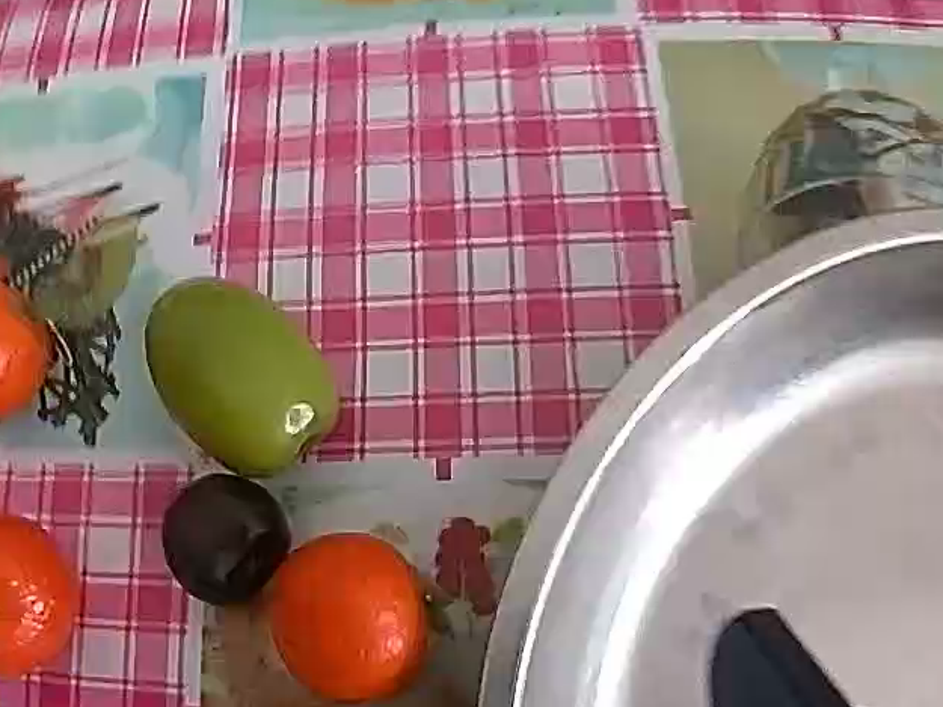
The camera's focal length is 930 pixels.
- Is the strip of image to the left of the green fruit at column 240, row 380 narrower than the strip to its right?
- yes
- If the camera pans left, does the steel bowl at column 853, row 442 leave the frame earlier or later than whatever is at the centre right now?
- earlier
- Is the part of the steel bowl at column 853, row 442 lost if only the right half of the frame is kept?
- no
